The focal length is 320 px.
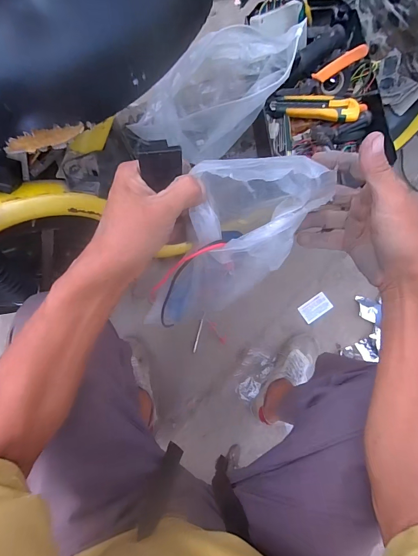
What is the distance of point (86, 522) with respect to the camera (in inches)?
15.71

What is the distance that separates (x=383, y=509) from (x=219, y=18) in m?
1.338

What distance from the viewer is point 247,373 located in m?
0.848

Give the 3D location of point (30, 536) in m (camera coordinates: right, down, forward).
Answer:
(-0.129, 0.187, 0.216)

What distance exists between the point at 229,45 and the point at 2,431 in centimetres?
54.9

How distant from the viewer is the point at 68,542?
0.385m

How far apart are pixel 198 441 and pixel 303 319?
43.8cm

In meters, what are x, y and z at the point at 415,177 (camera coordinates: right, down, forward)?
(0.610, -0.294, 0.958)

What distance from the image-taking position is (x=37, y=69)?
25.2cm

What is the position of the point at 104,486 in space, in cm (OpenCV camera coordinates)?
(-14.3, 28.7, 41.7)

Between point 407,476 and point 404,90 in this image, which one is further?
point 404,90

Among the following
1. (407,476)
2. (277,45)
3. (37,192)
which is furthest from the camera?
(277,45)

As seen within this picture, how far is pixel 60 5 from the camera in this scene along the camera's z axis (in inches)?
9.92

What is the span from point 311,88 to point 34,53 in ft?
1.600

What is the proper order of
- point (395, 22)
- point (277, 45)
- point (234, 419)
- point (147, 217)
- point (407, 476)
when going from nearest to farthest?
point (147, 217), point (407, 476), point (277, 45), point (395, 22), point (234, 419)

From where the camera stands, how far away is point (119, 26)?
0.910 feet

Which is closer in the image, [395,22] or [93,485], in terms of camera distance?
[93,485]

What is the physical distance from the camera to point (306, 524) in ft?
1.236

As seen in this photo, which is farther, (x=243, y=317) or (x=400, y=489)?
(x=243, y=317)

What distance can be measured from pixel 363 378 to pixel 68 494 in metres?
0.411

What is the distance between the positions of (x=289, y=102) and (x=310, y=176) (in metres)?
0.361

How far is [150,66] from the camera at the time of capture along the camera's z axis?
308mm

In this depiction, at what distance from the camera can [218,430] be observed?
2.728 feet
